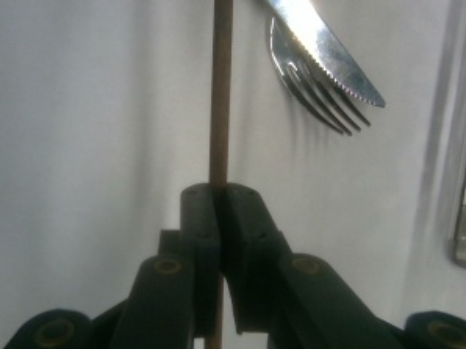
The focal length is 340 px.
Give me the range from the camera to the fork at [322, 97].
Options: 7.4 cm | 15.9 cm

15.9 cm

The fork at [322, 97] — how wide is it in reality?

1.6 cm

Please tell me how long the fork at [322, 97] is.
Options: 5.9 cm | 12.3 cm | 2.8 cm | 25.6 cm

5.9 cm

